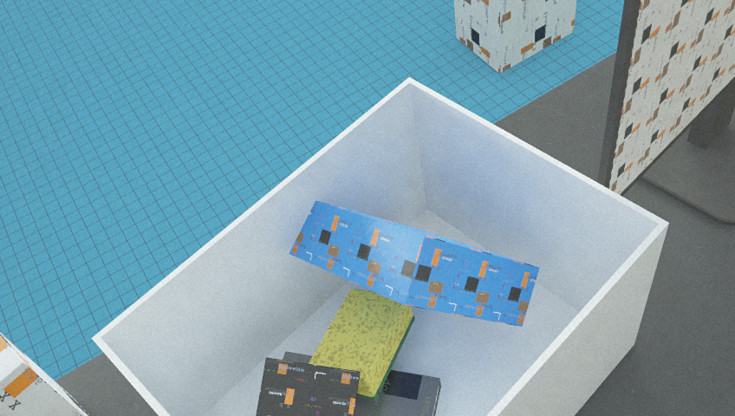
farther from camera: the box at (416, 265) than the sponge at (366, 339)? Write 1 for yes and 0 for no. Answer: 0
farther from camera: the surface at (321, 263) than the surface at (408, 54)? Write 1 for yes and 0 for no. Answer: 0
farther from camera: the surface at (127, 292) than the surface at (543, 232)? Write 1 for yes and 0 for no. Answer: 1
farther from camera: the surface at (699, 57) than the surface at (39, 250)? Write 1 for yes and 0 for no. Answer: 0
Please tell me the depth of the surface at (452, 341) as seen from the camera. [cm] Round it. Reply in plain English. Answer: Depth: 83 centimeters.
